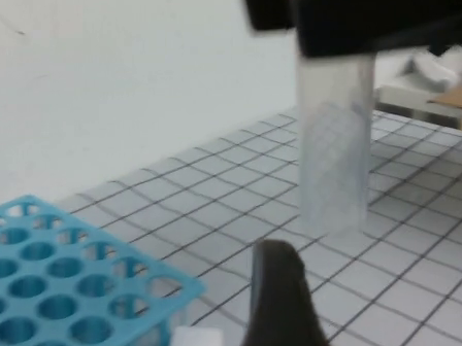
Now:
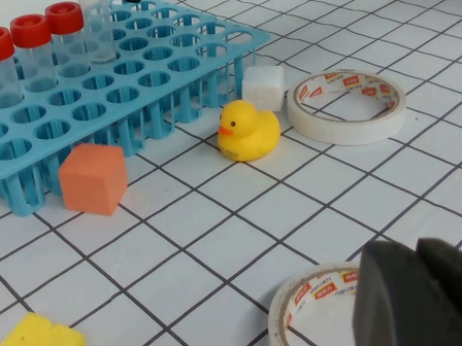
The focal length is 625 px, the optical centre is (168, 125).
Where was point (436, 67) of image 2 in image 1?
[403, 332]
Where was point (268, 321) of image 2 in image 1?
out of view
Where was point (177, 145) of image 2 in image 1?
out of view
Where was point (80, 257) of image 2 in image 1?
out of view
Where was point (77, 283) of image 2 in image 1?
out of view
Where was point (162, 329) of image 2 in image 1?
out of view
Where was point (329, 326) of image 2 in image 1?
out of view
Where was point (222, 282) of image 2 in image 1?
out of view
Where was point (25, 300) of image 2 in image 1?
out of view
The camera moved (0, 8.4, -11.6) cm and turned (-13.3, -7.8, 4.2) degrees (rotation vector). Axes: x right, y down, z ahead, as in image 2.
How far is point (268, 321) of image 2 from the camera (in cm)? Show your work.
Same point in image 1: out of view, so can't triangulate
Estimated depth ≈ 33.1 cm
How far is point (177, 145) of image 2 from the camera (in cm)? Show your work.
Same point in image 1: out of view, so can't triangulate
Estimated depth ≈ 50.6 cm
